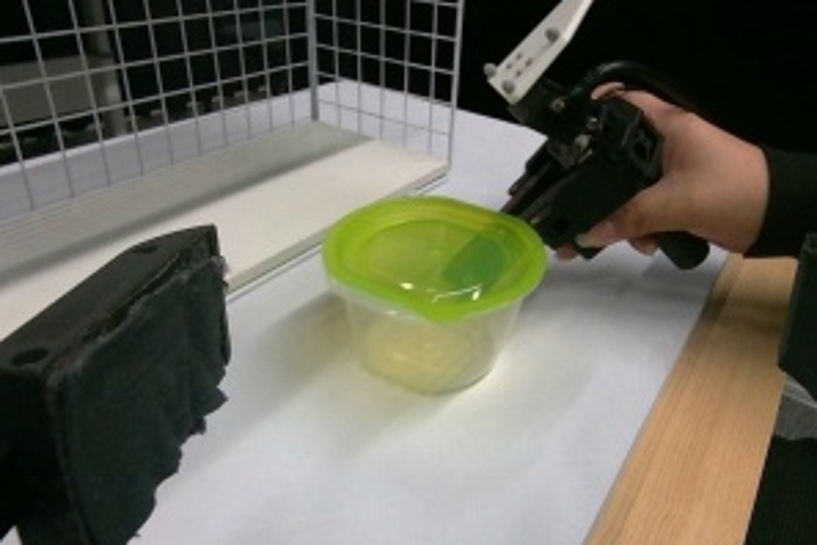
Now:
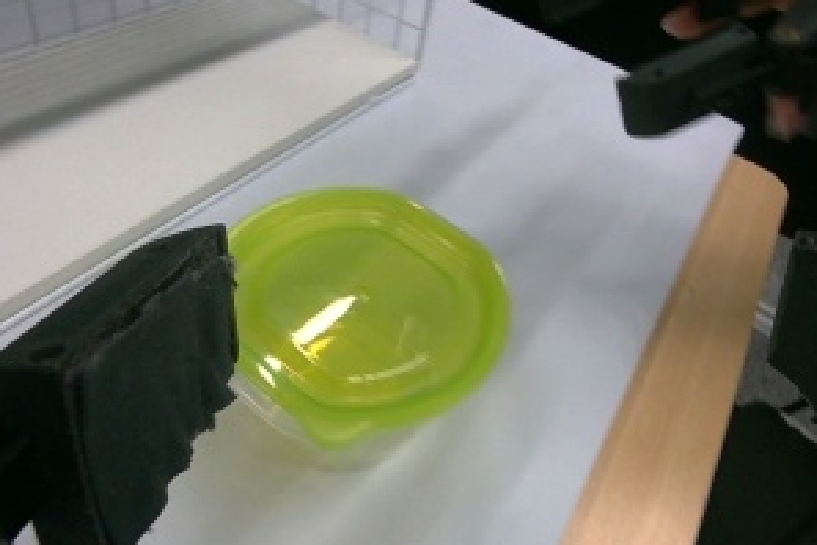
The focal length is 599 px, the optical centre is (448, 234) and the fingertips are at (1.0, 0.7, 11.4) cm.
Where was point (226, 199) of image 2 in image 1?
[286, 273]
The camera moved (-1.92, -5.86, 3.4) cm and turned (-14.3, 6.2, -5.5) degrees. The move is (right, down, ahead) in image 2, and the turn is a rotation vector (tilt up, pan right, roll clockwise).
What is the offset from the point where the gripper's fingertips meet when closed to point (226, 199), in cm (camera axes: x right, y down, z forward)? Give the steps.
Match in image 1: (286, 273)
Lens distortion: small
Without the rotation = (286, 273) rotated by (14.3, -6.2, 5.5) degrees = (214, 101)
Parallax in y = 101 − 199 = -98 px
Pixels from centre = 101 − 234 = -133 px
Depth = (focal length × move down − pixels from centre × move ahead) / parallax = (599 × (-5.86) − (-133) × 3.4) / (-98) = (-3510.14 − (-452.2)) / (-98) = -3057.94 / (-98) = 31.2 cm
Right of the camera = (x − centre x) × depth / focal length = (226 − 448) × 31.2 / 599 = -11.6 cm
Down from the camera = (y − centre y) × depth / focal length = (199 − 234) × 31.2 / 599 = -1.8 cm
From the fingertips = (right, down, depth) − fingertips = (-11.6, -1.8, 31.2) − (1.0, 0.7, 11.4) = (-12.6, -2.5, 19.8) cm
Between the fingers? no
